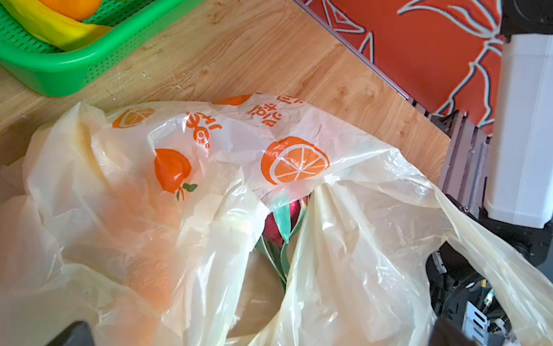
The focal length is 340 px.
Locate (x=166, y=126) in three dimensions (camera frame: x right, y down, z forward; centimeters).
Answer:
(-8.8, -3.6, 26.3)

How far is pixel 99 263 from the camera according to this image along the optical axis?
22.9cm

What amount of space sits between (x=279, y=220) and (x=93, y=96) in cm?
24.8

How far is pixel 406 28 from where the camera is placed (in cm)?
63.1

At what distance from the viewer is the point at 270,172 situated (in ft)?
0.911

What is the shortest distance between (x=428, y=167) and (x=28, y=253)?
541 mm

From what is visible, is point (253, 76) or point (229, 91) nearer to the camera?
point (229, 91)

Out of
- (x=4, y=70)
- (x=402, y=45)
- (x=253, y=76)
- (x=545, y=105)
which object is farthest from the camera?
(x=402, y=45)

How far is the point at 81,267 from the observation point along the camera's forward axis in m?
0.222

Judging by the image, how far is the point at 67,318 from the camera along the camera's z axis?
0.213 m

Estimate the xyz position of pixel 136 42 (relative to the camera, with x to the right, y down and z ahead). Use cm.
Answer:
(-16.8, -14.6, 38.4)

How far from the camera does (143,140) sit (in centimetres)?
26.4

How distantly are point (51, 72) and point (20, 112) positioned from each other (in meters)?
0.097

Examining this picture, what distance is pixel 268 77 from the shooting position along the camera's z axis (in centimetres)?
49.9

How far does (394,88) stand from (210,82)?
38.2cm

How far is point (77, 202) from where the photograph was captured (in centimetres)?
23.1

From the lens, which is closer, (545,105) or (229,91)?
(545,105)

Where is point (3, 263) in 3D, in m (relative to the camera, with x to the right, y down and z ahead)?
(-0.175, 0.054, 0.211)

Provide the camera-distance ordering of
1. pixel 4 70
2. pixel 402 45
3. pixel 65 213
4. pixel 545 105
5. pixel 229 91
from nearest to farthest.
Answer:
pixel 65 213
pixel 545 105
pixel 4 70
pixel 229 91
pixel 402 45

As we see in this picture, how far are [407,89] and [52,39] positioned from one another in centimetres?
63.0

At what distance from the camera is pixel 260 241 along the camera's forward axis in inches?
13.45

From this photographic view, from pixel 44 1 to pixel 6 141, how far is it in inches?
6.16

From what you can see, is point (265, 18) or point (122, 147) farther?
point (265, 18)
